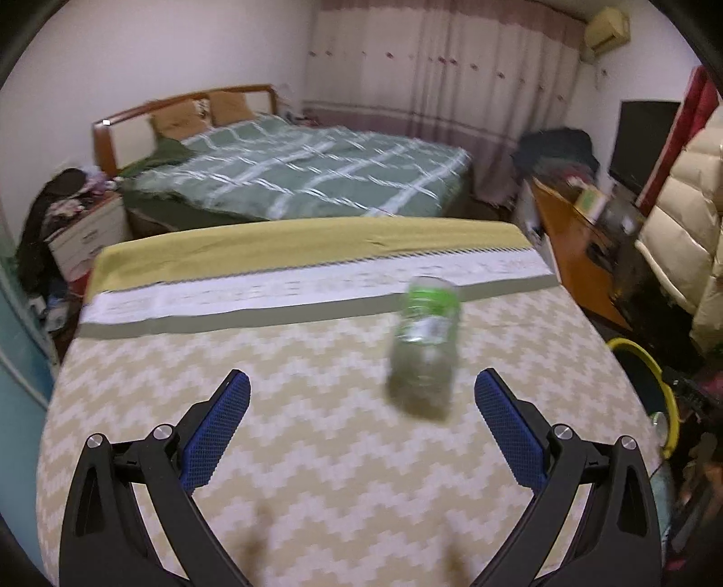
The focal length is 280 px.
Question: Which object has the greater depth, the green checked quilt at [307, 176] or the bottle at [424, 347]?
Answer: green checked quilt

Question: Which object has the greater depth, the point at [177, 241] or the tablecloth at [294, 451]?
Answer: point at [177, 241]

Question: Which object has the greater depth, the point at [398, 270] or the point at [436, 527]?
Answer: point at [398, 270]

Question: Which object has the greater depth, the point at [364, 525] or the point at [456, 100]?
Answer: point at [456, 100]

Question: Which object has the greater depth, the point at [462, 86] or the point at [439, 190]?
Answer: point at [462, 86]

